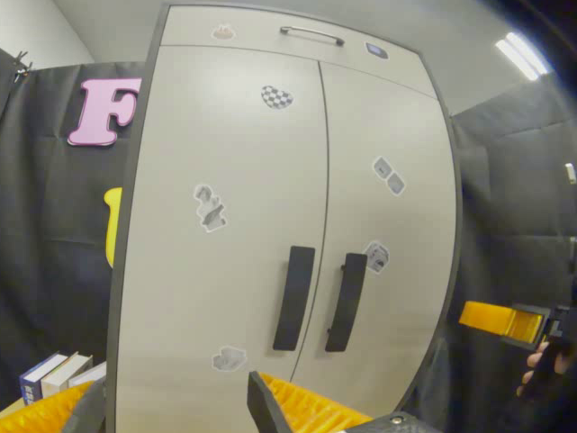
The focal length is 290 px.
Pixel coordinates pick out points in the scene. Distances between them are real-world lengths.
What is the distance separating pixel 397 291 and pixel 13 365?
118.3cm

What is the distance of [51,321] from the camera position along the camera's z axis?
25.50 inches

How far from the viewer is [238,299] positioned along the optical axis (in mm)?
358

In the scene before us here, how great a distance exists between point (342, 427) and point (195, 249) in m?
0.305

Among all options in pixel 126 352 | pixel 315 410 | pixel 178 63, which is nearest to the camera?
pixel 315 410

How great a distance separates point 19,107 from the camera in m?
0.656

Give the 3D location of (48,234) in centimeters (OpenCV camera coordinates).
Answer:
(-75.6, 5.5, 68.1)

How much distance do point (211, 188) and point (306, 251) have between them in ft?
0.493

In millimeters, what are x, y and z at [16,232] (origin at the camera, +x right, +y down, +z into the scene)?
(-845, 43, 608)

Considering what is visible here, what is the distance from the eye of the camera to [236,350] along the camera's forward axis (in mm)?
351

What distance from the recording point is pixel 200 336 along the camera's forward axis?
0.340m

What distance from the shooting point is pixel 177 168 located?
353mm

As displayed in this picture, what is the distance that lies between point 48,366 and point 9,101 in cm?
111.4

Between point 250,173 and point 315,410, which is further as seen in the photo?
point 250,173

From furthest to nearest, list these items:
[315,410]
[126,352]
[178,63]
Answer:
1. [178,63]
2. [126,352]
3. [315,410]

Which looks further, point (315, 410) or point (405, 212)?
point (405, 212)

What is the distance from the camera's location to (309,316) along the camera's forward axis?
38.0 cm

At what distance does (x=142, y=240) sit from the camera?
330 millimetres

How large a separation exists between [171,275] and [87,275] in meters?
0.614

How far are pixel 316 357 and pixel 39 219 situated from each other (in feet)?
3.066

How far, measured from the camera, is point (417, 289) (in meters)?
0.436

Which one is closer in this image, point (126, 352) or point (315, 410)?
point (315, 410)

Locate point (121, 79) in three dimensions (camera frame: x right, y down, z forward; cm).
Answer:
(-57.9, -63.5, 86.9)
